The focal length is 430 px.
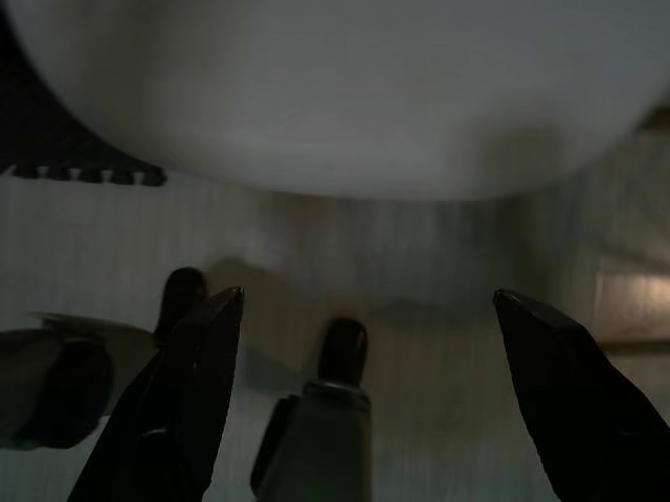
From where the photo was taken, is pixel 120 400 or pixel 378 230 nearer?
pixel 120 400

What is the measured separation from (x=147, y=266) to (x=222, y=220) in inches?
5.35

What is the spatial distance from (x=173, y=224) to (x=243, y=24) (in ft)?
1.57

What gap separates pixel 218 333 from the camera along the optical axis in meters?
0.09

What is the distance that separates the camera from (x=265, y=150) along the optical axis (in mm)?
224

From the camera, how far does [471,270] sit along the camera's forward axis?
61.9 cm

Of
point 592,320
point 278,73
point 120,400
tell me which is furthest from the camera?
point 592,320

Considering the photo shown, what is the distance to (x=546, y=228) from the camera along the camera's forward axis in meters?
0.61

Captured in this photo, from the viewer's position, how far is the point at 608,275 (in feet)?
1.99

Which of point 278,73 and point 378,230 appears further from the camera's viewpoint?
point 378,230

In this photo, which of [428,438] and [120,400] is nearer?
[120,400]

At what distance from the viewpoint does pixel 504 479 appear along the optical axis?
0.61m

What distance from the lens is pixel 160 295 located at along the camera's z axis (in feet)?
2.12

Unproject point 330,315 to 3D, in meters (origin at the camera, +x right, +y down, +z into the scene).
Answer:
(-0.008, 0.103, 0.638)

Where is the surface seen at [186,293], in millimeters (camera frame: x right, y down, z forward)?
(-219, 69, 625)

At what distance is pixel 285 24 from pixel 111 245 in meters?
0.55

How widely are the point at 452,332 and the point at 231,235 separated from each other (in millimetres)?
360

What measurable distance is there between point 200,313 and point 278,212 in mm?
563

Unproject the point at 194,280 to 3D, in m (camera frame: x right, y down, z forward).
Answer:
(-0.213, 0.052, 0.638)

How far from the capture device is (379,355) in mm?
632

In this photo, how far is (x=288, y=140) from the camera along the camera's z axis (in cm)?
22.1

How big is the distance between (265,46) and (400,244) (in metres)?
0.44

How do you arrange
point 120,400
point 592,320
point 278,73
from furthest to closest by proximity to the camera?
point 592,320
point 278,73
point 120,400
